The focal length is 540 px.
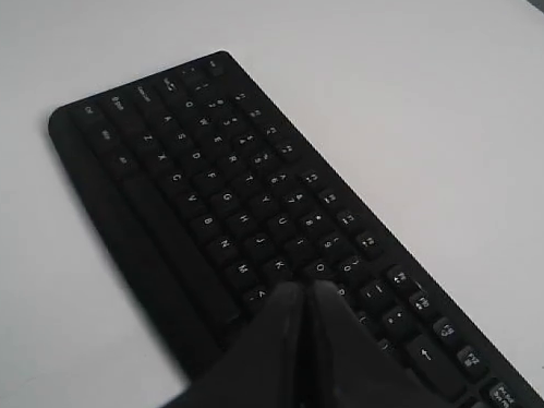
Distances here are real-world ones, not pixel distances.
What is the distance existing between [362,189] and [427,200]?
4.7 cm

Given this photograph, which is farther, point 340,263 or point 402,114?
point 402,114

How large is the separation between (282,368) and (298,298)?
2.6cm

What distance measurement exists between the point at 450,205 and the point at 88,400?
0.845 ft

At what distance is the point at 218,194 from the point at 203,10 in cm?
21.3

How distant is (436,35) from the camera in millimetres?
486

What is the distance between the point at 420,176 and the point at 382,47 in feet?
0.469

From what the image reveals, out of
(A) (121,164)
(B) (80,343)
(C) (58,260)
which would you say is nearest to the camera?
(B) (80,343)

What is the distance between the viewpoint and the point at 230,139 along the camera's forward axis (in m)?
0.362

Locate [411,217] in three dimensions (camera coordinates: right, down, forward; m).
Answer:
(0.096, 0.009, 0.365)

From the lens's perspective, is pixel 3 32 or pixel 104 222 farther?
pixel 3 32

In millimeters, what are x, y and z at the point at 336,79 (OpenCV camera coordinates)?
(53, -103, 440)

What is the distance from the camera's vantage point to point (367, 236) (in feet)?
1.066

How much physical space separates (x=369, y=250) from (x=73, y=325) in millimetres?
170

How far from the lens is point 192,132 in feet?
1.184

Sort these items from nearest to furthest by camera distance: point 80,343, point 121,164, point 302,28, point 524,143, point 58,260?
point 80,343
point 58,260
point 121,164
point 524,143
point 302,28

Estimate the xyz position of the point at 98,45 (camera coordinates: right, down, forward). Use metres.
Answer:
(-0.135, -0.124, 0.429)

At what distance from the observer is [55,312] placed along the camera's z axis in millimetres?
302

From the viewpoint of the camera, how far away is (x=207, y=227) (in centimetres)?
31.9

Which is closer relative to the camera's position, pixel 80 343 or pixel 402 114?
pixel 80 343

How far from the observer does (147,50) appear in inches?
17.01

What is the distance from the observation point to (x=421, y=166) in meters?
0.393

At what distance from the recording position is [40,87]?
0.396 m
